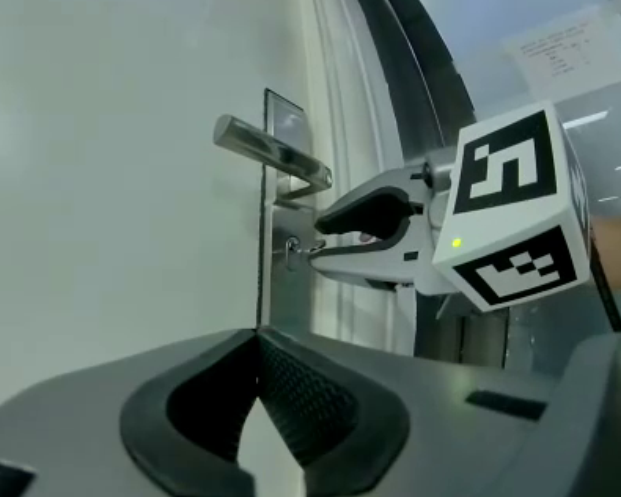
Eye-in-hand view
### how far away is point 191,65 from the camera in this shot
It's roughly 17.6 centimeters from the lens.

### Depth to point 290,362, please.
The camera is 8.8 centimeters from point 290,362.

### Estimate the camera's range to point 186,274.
About 17.3 centimeters.

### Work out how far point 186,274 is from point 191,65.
The distance is about 21.0 centimeters.

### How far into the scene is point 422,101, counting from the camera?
I'd say 53.1 centimeters.

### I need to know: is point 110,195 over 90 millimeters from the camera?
Yes.

